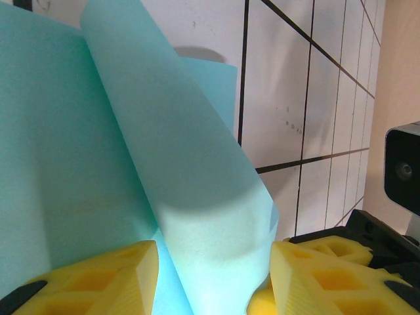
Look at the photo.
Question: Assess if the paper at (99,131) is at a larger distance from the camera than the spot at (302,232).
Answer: No.

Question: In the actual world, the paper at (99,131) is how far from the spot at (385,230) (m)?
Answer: 0.154 meters or so.

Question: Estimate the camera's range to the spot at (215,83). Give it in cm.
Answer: Its depth is about 12.1 centimeters.

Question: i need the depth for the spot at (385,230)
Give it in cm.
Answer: 14.3 centimeters, roughly.

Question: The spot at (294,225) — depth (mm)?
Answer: Looks like 225 millimeters.

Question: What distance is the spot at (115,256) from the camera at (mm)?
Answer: Approximately 77 millimeters.

